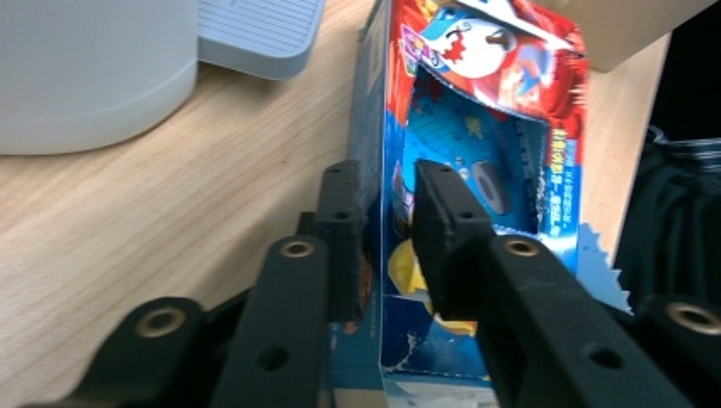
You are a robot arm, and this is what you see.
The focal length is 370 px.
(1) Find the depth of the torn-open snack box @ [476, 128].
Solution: The torn-open snack box @ [476, 128] sits about 17.4 centimetres away.
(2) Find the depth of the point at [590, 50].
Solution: The point at [590, 50] sits about 23.4 centimetres away.
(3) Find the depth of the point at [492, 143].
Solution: The point at [492, 143] sits about 17.4 centimetres away.
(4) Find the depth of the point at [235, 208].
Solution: The point at [235, 208] sits about 12.5 centimetres away.
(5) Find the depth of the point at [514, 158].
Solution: The point at [514, 158] sits about 17.3 centimetres away.
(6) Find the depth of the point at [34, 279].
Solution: The point at [34, 279] sits about 9.8 centimetres away.
